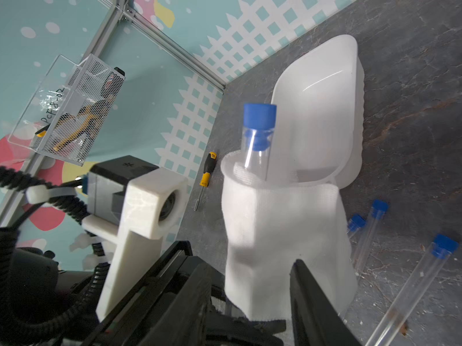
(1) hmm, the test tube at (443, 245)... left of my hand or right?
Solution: right
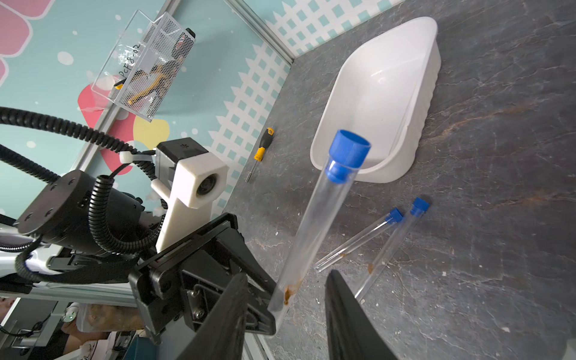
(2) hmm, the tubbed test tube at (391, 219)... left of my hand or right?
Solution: right
